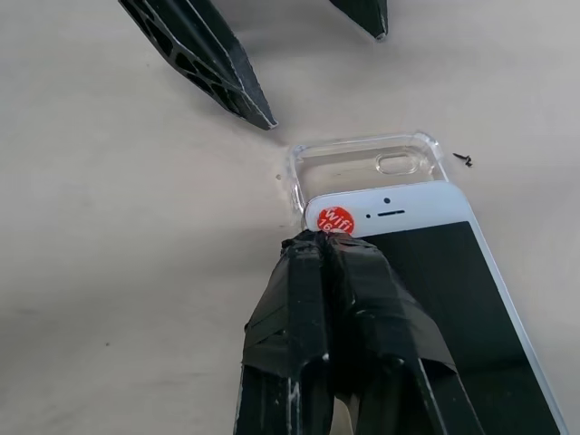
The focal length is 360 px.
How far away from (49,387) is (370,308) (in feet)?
0.282

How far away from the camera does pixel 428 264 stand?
0.371ft

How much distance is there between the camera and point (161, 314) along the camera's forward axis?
0.333 ft

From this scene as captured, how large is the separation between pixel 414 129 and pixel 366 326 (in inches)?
4.15

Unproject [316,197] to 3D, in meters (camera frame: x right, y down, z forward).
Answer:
(0.010, -0.006, 0.115)

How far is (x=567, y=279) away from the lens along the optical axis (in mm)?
120

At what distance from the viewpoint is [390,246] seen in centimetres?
11.4

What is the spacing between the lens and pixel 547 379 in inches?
4.07

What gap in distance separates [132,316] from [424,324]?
0.257 feet

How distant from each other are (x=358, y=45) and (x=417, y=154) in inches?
2.21

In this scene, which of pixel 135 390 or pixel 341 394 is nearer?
pixel 341 394

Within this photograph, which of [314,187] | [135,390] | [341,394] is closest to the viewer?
[341,394]

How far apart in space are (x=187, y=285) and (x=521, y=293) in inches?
4.25

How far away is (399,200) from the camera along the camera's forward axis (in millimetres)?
120

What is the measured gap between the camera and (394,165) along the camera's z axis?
0.136m

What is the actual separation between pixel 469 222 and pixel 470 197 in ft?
0.052

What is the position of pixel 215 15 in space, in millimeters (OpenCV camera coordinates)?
(-21, -60, 106)

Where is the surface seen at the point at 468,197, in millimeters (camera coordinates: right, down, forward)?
(68, -7, 132)

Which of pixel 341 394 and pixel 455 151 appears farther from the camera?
pixel 455 151

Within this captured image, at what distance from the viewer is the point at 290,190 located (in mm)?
125

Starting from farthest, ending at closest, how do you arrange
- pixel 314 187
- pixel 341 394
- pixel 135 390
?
pixel 314 187, pixel 135 390, pixel 341 394

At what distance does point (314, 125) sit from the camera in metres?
0.136

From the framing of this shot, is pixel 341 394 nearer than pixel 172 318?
Yes
